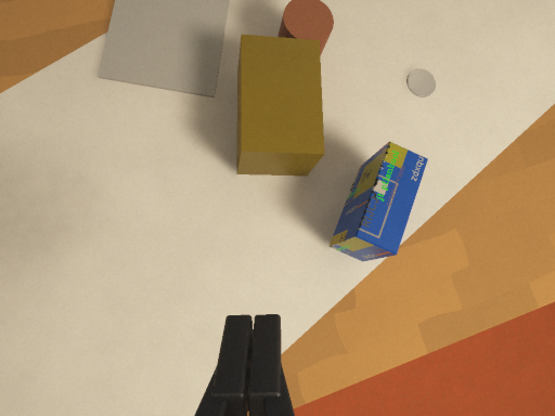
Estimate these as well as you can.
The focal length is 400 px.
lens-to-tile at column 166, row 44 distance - 28.2 cm
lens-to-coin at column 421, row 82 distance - 30.9 cm
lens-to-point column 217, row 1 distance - 29.6 cm
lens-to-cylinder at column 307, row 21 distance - 25.7 cm
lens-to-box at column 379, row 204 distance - 22.7 cm
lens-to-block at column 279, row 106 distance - 23.8 cm
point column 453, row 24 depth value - 32.7 cm
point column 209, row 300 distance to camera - 25.4 cm
